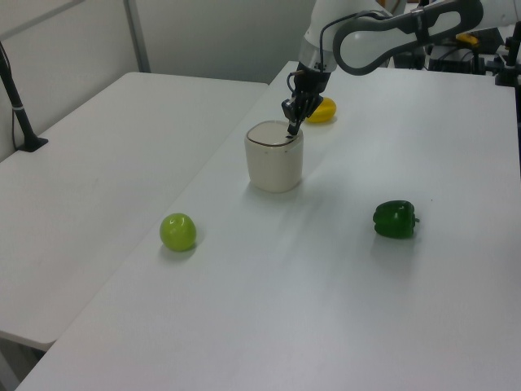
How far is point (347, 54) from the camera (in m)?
0.91
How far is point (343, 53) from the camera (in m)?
0.91
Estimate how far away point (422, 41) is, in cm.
87.0
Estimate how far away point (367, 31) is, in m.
0.89
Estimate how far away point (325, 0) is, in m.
0.97
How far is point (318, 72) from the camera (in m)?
1.08
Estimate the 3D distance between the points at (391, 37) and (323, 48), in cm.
17.0
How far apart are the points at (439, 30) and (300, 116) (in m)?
0.38
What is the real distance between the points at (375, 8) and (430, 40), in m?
0.15
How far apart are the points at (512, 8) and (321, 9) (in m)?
0.34
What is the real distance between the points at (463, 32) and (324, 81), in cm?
30.5
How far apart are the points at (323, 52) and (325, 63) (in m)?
0.03
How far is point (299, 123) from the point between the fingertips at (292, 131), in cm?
3.0
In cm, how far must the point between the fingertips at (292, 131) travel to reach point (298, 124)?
3.2
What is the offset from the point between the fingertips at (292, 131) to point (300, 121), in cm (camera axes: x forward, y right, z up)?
-2.4, 1.8, 2.0
